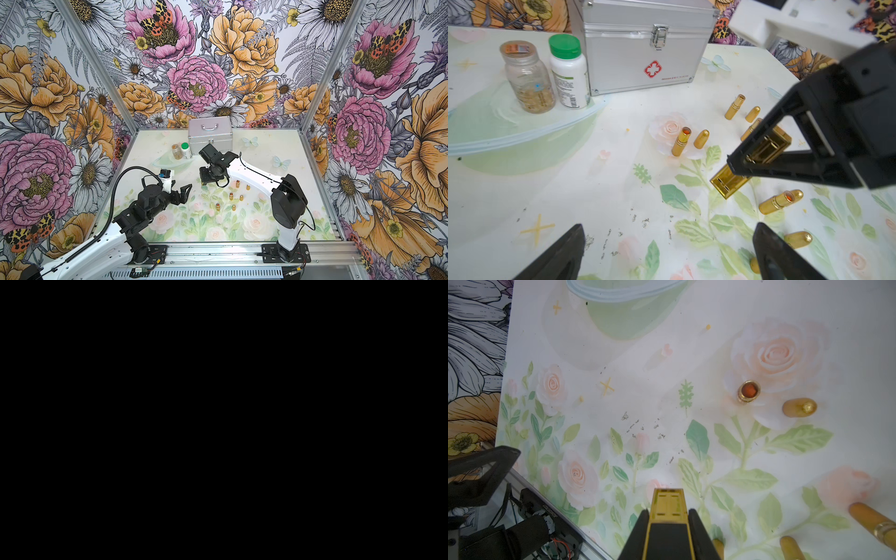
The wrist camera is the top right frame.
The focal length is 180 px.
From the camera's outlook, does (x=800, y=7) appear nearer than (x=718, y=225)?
Yes

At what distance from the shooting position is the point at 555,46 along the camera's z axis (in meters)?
0.241

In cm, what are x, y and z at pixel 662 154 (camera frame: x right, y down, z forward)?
(-1.7, 2.4, 32.0)

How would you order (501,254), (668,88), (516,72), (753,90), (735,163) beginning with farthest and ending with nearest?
(753,90), (668,88), (516,72), (501,254), (735,163)

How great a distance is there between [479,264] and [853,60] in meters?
0.340

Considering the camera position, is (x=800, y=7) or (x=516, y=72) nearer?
(x=800, y=7)

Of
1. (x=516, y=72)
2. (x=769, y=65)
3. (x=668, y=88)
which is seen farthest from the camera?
(x=769, y=65)

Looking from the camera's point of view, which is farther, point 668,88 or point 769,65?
point 769,65

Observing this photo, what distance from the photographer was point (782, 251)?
0.078 meters

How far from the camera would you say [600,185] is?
26.3 cm

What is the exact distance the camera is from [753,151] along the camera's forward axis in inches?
5.72

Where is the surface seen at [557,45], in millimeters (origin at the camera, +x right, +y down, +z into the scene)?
(-160, -124, 244)

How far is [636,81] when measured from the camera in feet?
1.229

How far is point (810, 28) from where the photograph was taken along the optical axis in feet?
0.347

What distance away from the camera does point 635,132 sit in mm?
331

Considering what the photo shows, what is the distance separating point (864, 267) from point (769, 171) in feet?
1.086

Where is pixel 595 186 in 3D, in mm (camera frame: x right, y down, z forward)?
(-111, 63, 260)

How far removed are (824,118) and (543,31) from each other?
618 mm

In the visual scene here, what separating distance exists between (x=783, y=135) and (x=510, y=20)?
62.0 centimetres

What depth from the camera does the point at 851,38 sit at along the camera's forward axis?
0.095 metres

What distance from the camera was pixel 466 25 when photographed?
400 mm

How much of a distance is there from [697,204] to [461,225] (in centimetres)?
28.6

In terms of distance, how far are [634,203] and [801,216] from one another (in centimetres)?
29.5
